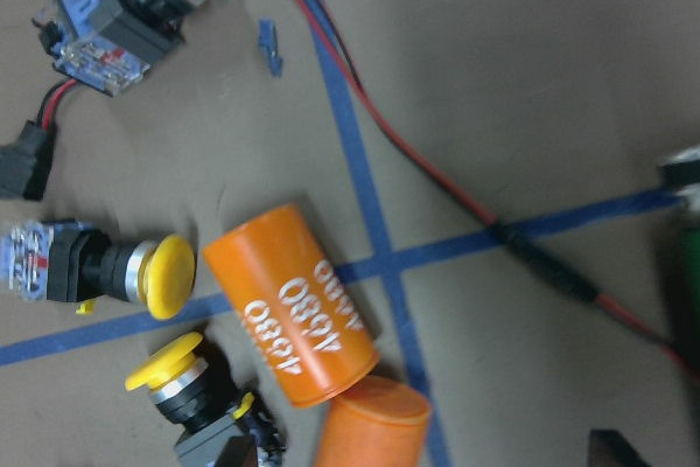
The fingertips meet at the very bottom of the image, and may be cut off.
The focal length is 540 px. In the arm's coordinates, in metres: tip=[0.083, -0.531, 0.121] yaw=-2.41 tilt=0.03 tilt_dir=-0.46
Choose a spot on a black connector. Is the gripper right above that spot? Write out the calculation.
Black connector: at (25, 158)
Going straight down, the gripper lands at: (406, 348)
Offset right in the image ≈ -0.175 m
Offset up in the image ≈ 0.097 m
Image right, in the arm's axes = (cos(yaw), sin(yaw)) = (cos(-2.41), sin(-2.41)) = (-0.744, -0.668)
Image up, in the arm's axes = (-sin(yaw), cos(yaw)) = (0.668, -0.744)
Move = offset right · image right + offset up · image up = -0.175 · (-0.744, -0.668) + 0.097 · (0.668, -0.744) = (0.195, 0.045) m
New position = tip + move = (0.083, -0.531) + (0.195, 0.045) = (0.278, -0.486) m
Length of the move = √(0.195² + 0.045²) = 0.200 m
Lined up (within 0.02 m)? 0.200 ≥ 0.02, so no
